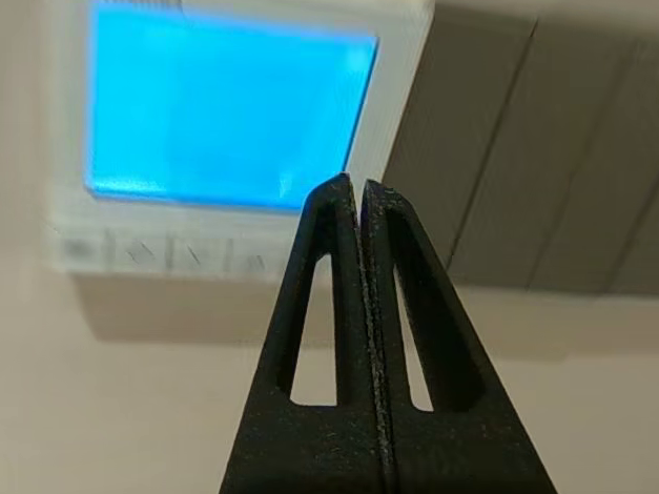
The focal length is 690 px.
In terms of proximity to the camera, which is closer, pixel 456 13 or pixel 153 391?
pixel 456 13

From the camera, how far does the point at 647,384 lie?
28.7 centimetres

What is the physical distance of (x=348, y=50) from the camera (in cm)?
16.0

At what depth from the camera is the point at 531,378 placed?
273 mm

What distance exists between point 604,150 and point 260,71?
0.10 m

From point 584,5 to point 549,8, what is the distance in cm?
1.1

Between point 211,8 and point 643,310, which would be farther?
point 643,310

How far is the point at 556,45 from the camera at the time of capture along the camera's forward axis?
6.85 inches

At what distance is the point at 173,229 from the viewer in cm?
18.1

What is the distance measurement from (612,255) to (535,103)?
0.06 metres

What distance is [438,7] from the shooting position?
16.3 cm

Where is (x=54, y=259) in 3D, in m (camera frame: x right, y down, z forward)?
(-0.073, 0.003, 0.179)

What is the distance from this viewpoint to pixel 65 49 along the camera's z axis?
148 mm

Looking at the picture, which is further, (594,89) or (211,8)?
(594,89)

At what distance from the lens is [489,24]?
168 mm

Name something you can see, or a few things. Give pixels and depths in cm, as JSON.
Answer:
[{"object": "lit blue screen", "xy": [227, 104], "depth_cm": 16.3}, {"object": "buttons", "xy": [157, 251], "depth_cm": 18.4}]

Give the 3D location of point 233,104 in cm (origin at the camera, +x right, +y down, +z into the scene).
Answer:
(-2.3, -3.5, 16.3)

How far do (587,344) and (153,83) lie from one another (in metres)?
0.19
